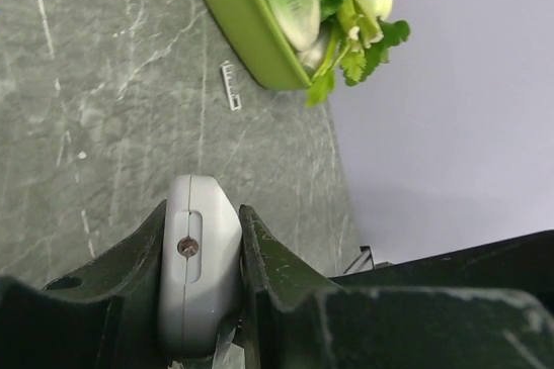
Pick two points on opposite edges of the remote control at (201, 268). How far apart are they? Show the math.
Real size ≈ 4.5 cm
Edge pixels: (196, 356), (208, 176)
Apparent size = √((208 − 196)² + (356 − 176)²) = 180 px
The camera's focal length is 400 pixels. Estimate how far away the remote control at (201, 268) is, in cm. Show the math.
Distance = focal length × real size / apparent size = 400 × 4.5 / 180 = 10.0 cm
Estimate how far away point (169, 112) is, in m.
0.398
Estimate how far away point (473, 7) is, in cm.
67.2
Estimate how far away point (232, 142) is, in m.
0.483
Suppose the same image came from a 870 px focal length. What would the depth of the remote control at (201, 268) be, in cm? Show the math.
Distance = focal length × real size / apparent size = 870 × 4.5 / 180 = 21.8 cm
